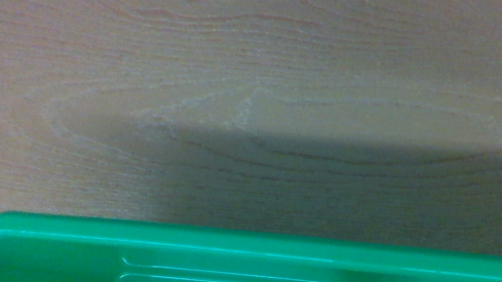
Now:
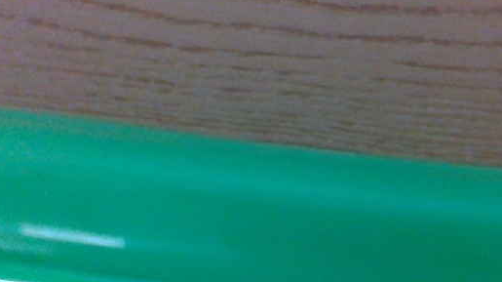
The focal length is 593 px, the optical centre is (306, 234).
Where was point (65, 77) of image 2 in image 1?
[234, 193]
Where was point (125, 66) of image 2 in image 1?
[260, 188]
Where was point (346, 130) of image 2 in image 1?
[356, 212]
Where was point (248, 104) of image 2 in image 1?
[313, 203]
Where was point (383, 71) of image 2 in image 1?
[371, 188]
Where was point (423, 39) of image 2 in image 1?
[387, 174]
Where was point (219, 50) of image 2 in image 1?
[301, 180]
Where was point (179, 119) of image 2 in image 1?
[284, 210]
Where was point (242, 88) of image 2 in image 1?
[311, 196]
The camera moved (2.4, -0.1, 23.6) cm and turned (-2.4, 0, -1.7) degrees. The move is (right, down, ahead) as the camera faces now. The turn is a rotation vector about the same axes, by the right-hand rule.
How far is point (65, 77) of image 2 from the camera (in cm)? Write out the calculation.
In image 1: (234, 193)
Lens distortion: small
Corrected for the turn = (234, 193) rotated by (2.4, 0, 1.7) degrees = (235, 166)
Disparity in x = 235 - 65 = 170 px
Pixels from centre = 235 - 306 = -71 px
Depth = (focal length * move right - pixels from centre * move ahead) / disparity = (593 * 2.4 - (-71) * 23.6) / 170 = (1423.2 - (-1675.6)) / 170 = 3098.8 / 170 = 18.2 cm
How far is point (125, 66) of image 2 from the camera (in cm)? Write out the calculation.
In image 1: (260, 188)
Lens distortion: small
Corrected for the turn = (260, 188) rotated by (2.4, 0, 1.7) degrees = (262, 162)
Disparity in x = 262 - 125 = 137 px
Pixels from centre = 262 - 306 = -44 px
Depth = (focal length * move right - pixels from centre * move ahead) / disparity = (593 * 2.4 - (-44) * 23.6) / 137 = (1423.2 - (-1038.4)) / 137 = 2461.6 / 137 = 18.0 cm
